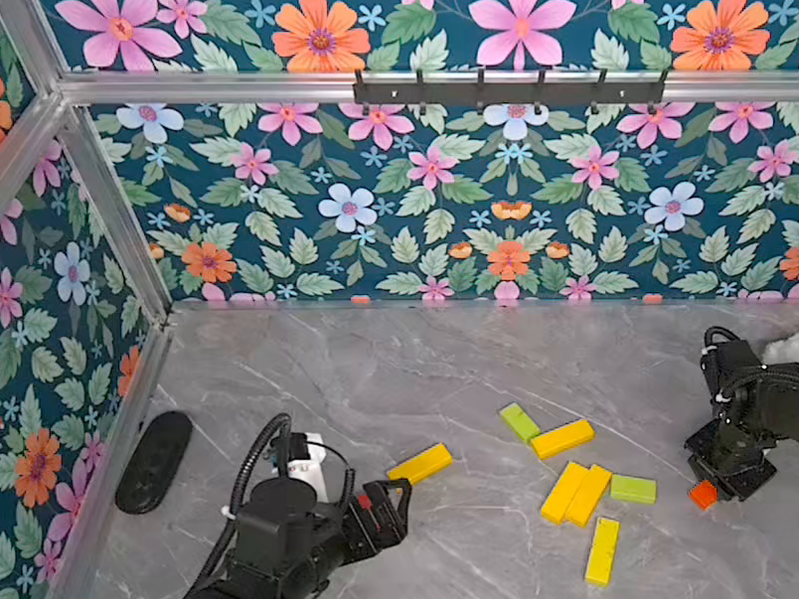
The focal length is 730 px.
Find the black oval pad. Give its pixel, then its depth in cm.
(161, 440), 101.4 cm
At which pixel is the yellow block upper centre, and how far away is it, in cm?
(575, 434), 105.4 cm
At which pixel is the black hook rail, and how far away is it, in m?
(420, 91), 0.935 m
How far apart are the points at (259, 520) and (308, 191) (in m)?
0.632
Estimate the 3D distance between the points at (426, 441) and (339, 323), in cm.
28.3
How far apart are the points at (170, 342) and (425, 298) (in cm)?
42.5
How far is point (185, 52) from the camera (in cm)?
92.4
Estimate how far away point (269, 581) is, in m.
0.610
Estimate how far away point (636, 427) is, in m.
1.075
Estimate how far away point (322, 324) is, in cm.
120.7
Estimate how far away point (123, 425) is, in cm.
113.4
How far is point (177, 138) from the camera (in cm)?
101.8
